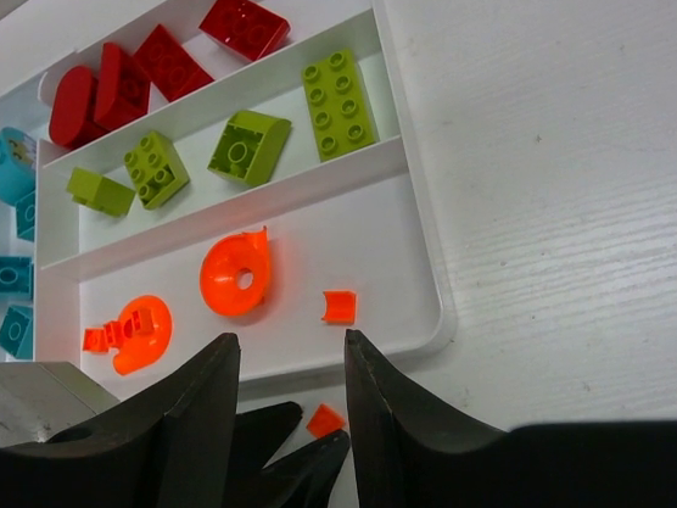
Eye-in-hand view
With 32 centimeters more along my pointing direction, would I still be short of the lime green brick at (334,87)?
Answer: Nope
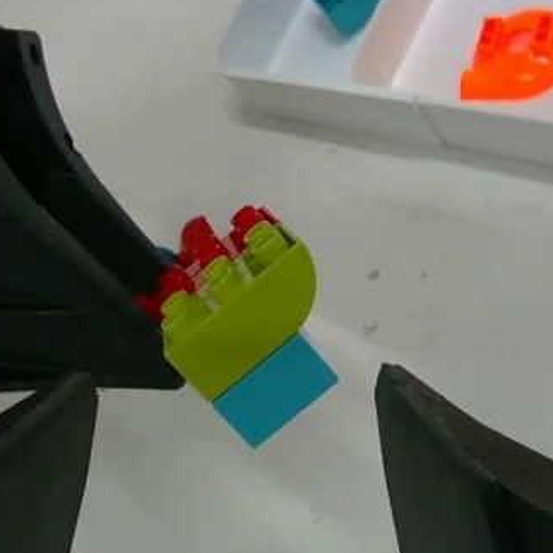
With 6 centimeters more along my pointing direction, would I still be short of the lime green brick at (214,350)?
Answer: Nope
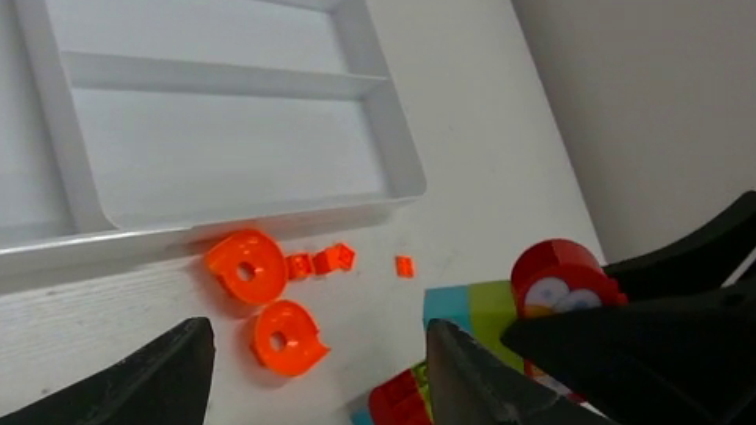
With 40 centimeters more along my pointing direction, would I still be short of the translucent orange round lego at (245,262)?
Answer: Nope
